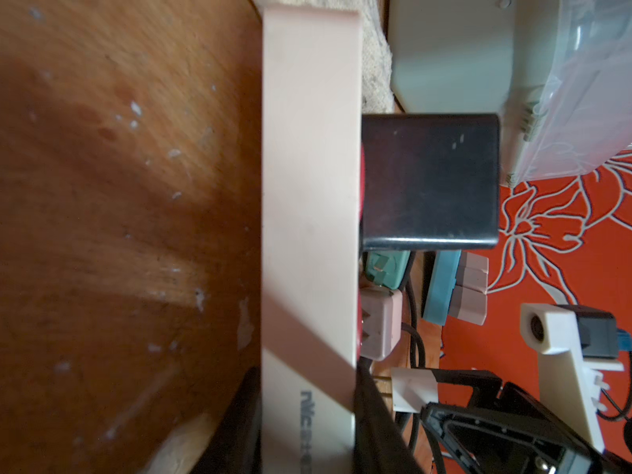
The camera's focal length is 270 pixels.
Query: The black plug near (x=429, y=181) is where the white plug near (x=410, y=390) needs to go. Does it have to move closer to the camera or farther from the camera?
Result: closer
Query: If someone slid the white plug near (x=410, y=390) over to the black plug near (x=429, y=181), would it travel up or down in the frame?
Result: up
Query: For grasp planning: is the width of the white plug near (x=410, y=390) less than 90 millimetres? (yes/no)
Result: yes
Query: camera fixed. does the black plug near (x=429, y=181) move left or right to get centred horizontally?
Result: left
